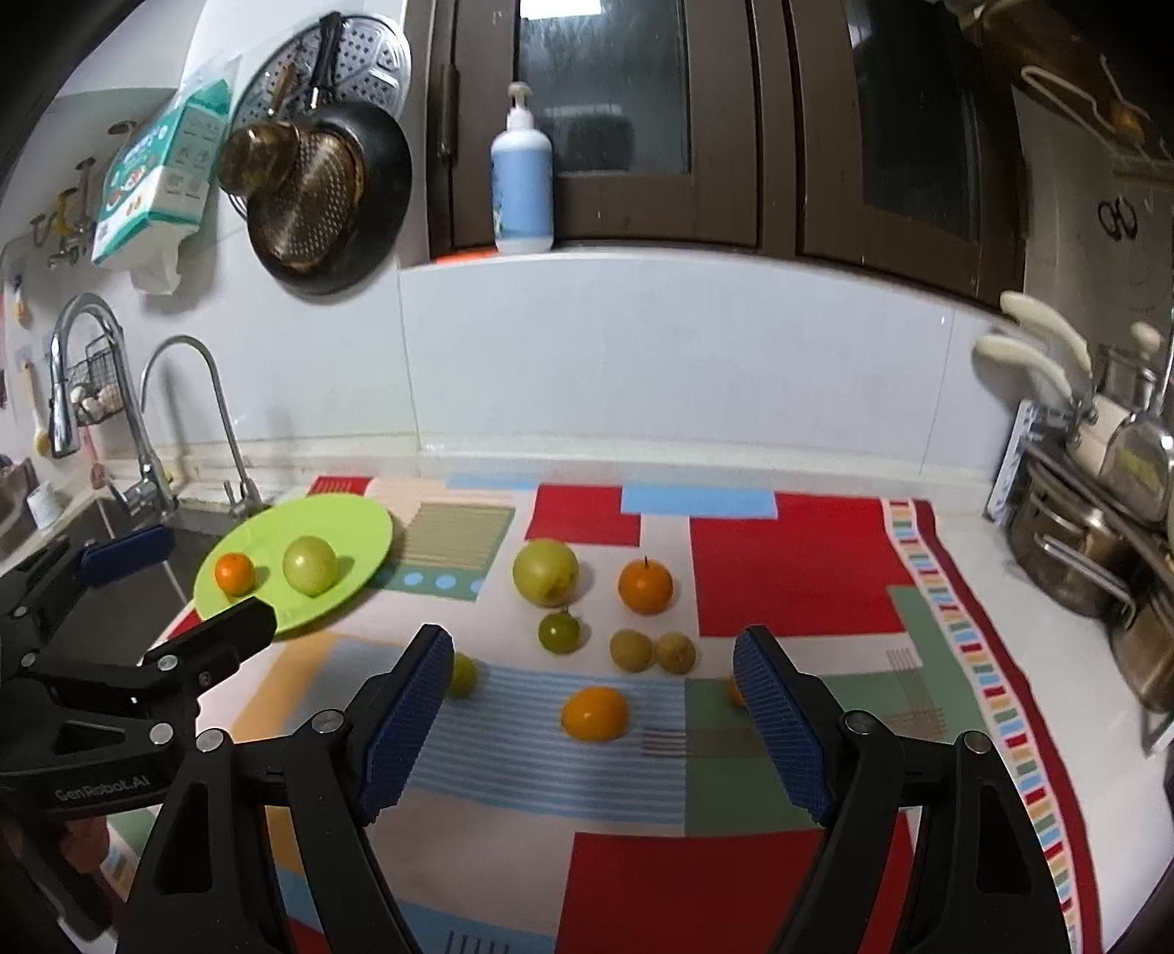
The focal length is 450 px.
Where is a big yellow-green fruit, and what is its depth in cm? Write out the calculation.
Pixel: (545, 570)
Opposite edges: (511, 573), (580, 573)
Apparent span = 580 − 511 = 69 px
Actual span ≈ 5.0 cm
Depth = focal length × actual span ÷ apparent span = 450 × 5.0 ÷ 69 = 32.6 cm
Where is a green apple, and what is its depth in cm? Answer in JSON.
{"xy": [309, 564], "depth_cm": 31.2}
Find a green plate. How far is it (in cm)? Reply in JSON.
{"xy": [351, 522], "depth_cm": 41.7}
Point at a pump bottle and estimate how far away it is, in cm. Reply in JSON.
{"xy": [519, 177], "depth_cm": 34.1}
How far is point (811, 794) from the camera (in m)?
0.062
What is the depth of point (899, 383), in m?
0.392
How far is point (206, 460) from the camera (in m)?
0.534
